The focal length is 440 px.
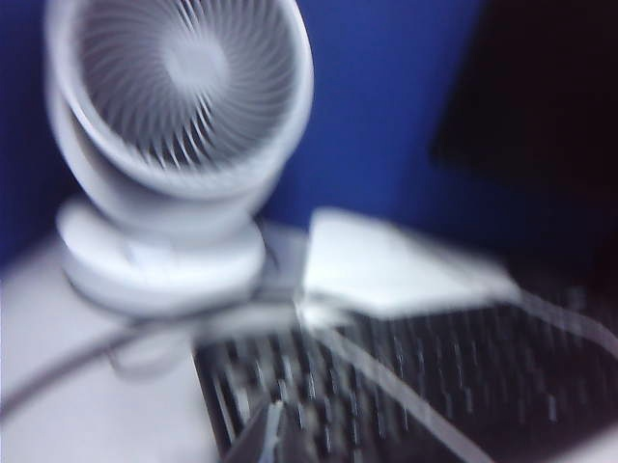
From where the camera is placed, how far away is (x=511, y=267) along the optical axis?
0.612m

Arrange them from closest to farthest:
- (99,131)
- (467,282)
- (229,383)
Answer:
(229,383) → (99,131) → (467,282)

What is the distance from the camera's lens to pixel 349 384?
29.8 centimetres

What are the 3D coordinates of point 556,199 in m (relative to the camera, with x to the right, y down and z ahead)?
(0.324, -0.045, 0.597)

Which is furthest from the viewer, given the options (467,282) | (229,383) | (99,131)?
(467,282)

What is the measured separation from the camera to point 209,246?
0.467m

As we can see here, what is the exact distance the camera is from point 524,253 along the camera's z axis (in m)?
0.641

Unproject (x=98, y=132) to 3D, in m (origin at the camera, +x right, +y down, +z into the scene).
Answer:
(-0.177, -0.081, 0.357)

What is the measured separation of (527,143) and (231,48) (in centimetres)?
30.6

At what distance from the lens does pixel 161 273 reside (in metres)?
0.405

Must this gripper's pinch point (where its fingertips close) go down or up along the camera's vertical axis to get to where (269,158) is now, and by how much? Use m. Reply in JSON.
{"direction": "up", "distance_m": 0.103}

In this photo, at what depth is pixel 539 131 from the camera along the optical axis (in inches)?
17.28

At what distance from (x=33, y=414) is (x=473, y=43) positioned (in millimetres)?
475

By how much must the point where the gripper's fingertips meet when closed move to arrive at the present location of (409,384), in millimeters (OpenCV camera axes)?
(75, 69, 216)

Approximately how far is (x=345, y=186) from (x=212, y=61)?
0.266 meters

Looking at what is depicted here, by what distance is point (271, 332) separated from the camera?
327 mm

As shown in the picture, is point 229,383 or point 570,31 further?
point 570,31

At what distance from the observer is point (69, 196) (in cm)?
51.5

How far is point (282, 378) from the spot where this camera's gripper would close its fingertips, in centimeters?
20.6

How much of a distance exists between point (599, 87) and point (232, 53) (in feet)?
1.135

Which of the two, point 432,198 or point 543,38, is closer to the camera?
point 543,38

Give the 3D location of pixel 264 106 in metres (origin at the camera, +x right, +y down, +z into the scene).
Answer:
(-0.049, -0.116, 0.402)

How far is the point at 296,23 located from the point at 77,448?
36.2cm

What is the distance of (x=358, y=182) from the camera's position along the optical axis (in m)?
0.616

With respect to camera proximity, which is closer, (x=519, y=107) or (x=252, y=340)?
(x=252, y=340)

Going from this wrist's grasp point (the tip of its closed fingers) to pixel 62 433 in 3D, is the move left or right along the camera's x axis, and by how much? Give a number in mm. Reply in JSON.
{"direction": "left", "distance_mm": 164}

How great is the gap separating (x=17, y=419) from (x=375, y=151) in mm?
471
